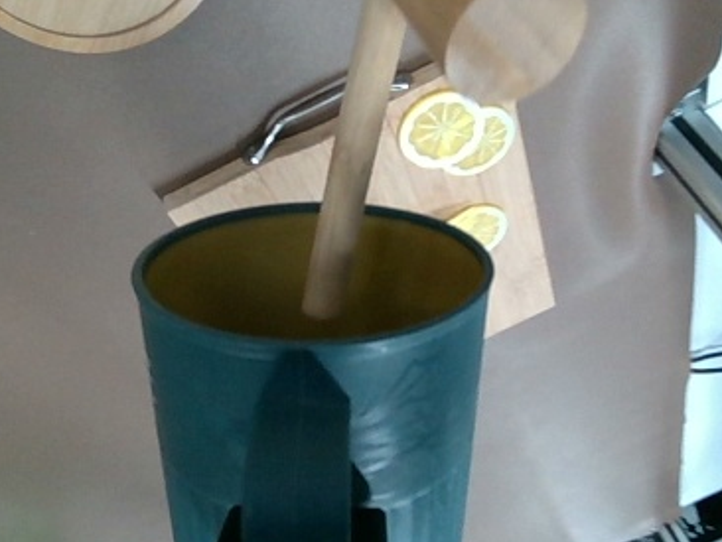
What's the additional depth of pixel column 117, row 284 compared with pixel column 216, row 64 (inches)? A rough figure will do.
4 in.

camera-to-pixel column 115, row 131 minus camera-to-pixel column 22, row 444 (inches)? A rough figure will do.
-8 in.

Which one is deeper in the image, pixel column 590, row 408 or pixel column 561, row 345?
Pixel column 590, row 408.

